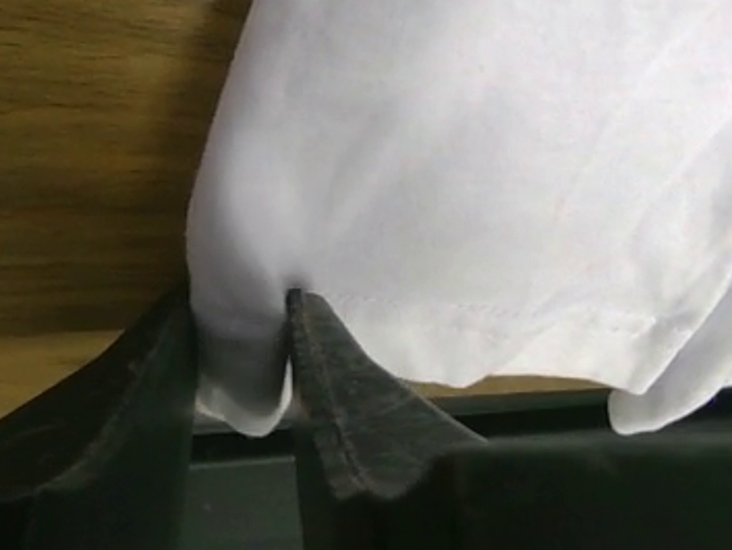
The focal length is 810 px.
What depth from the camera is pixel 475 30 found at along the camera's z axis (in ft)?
0.386

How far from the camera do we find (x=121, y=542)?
0.085m

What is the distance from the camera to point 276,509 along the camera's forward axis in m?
0.216

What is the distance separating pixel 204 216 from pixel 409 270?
1.69 inches

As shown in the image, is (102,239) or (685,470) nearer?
(685,470)

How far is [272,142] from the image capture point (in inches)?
4.67

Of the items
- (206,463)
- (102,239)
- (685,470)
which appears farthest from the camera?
(206,463)

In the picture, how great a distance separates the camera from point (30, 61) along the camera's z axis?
103 millimetres

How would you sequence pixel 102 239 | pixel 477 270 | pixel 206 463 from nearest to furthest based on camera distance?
pixel 102 239 < pixel 477 270 < pixel 206 463

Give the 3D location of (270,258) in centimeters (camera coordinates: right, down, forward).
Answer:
(-1.6, -0.3, 13.3)

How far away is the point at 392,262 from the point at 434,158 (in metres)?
0.023

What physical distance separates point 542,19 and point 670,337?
0.307ft

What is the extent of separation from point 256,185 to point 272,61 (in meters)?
0.021

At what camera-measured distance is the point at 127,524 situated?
0.088 metres

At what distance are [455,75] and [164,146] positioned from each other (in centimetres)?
4.5

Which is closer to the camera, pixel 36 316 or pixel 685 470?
pixel 685 470

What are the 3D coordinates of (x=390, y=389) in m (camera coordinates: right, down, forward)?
(0.003, 0.013, 0.097)

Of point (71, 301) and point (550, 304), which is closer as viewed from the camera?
point (71, 301)

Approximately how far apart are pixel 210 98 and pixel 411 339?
0.068 meters

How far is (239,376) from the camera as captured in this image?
0.475ft

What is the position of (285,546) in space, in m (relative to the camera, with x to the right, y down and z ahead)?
(-0.023, 0.076, 0.232)

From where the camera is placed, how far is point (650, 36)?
0.132 meters

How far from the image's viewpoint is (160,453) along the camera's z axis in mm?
112
